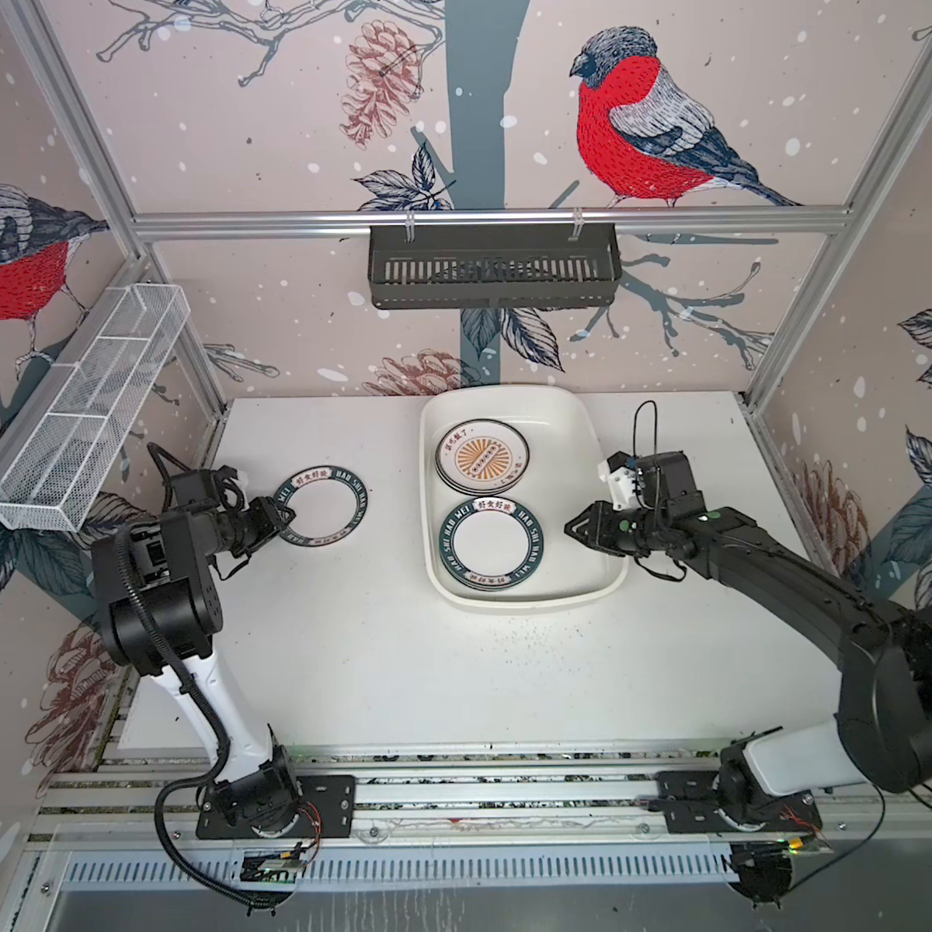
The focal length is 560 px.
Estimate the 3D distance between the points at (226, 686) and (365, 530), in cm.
47.2
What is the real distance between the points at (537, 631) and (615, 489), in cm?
26.9
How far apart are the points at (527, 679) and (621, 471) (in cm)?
34.7
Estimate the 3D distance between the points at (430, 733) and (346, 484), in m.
0.47
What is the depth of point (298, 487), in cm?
108.6
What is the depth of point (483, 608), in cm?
91.7
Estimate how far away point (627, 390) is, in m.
1.26
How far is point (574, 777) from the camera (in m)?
0.78
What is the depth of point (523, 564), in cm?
95.3
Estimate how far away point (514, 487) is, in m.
1.05
